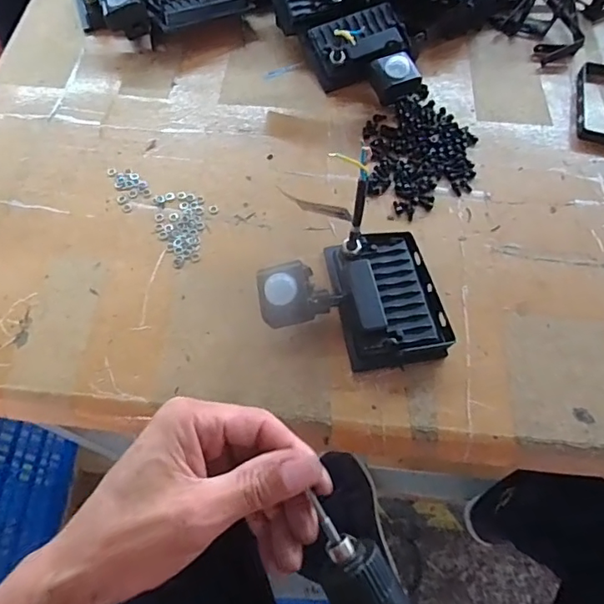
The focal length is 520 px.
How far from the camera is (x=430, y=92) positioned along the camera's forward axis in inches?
20.67

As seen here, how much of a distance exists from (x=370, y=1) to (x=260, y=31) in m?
0.13

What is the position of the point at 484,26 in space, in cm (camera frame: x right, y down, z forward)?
(20.7, -31.6, 56.9)

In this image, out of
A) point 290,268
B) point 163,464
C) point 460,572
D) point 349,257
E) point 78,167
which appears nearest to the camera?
point 163,464

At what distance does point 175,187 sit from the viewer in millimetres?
469

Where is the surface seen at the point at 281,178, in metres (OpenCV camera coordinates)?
(-0.020, -0.118, 0.477)

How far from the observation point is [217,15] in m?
0.54

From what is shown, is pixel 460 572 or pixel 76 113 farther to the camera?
pixel 460 572

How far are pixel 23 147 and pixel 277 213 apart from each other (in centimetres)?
25.7

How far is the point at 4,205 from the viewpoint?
453 millimetres

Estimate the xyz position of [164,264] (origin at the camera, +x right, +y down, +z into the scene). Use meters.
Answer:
(-0.118, -0.033, 0.438)

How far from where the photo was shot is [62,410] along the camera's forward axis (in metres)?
0.39

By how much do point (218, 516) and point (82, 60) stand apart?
50.0 centimetres

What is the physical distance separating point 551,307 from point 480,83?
0.26m

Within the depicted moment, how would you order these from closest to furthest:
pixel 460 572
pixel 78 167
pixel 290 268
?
pixel 290 268, pixel 78 167, pixel 460 572

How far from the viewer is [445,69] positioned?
0.54 metres

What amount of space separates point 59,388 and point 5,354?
2.13 inches

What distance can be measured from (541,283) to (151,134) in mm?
385

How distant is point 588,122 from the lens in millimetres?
516

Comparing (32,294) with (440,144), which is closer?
(32,294)

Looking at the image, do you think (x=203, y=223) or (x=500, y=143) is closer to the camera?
(x=203, y=223)

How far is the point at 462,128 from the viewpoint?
1.647 feet

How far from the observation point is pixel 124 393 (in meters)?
0.39
